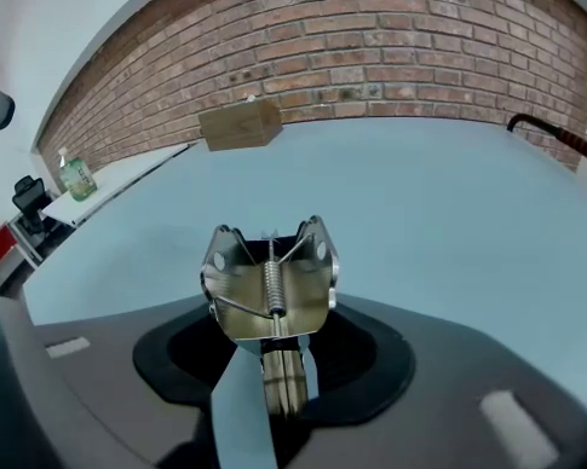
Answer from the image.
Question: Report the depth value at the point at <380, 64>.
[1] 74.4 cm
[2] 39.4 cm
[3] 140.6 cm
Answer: 2

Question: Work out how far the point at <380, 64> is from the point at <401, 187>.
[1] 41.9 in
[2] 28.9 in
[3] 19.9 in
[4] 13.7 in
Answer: 3

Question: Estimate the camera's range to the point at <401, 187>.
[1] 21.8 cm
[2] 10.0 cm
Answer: 1

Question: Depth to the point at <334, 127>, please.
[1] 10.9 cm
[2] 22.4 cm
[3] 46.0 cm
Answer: 3

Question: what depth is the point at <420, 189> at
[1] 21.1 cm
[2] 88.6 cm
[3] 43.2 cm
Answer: 1

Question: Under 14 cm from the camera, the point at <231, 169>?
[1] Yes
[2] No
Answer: 2

